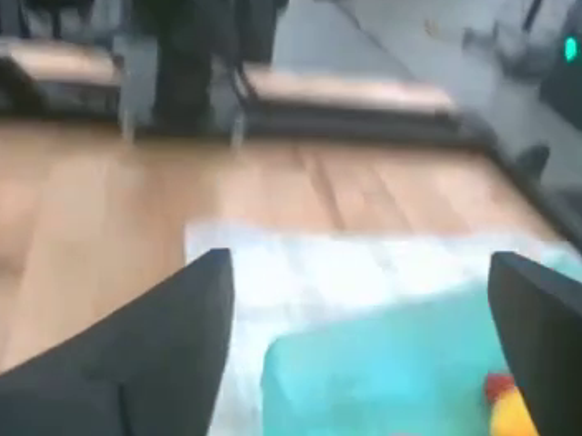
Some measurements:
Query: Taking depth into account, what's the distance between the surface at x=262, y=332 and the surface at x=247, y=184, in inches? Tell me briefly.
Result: It's about 7.0 in.
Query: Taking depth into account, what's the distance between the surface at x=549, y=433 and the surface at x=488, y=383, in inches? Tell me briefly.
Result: It's about 11.2 in.
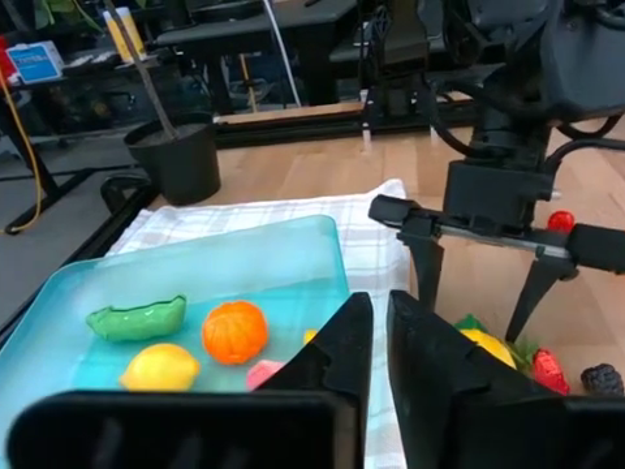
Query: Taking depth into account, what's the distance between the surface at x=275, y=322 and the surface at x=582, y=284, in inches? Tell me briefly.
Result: It's about 10.6 in.
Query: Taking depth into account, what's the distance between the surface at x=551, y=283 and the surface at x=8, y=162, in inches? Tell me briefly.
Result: It's about 167.1 in.
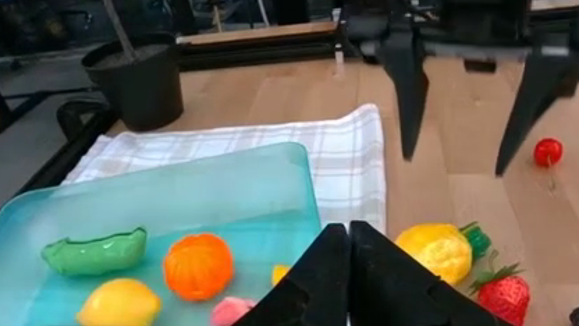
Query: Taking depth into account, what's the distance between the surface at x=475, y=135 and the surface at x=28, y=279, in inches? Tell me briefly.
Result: It's about 17.3 in.
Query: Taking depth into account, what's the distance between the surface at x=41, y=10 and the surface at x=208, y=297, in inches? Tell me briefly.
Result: It's about 152.4 in.
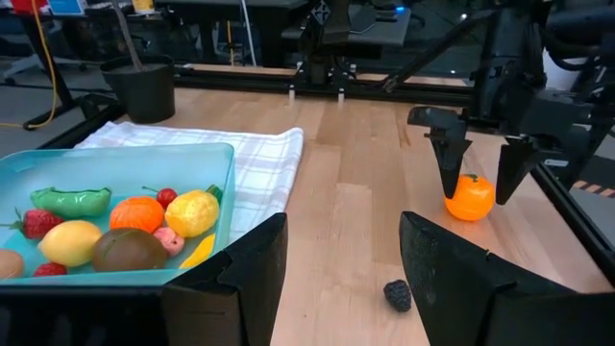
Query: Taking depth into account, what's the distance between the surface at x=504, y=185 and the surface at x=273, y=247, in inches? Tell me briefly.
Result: It's about 14.9 in.
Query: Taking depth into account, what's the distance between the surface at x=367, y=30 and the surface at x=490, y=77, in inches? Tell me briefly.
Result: It's about 27.6 in.
